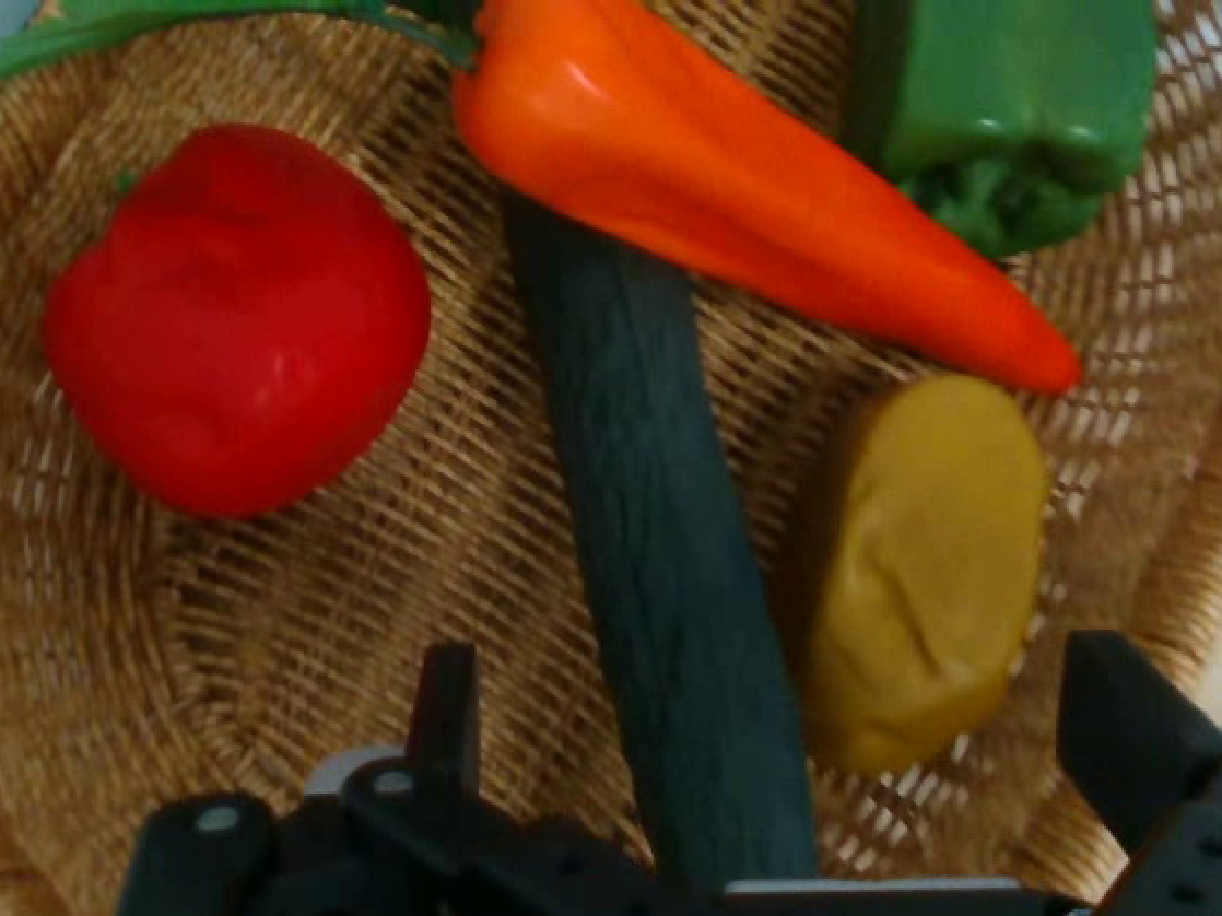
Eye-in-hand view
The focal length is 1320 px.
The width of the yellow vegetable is six centimetres.
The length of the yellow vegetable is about nine centimetres.
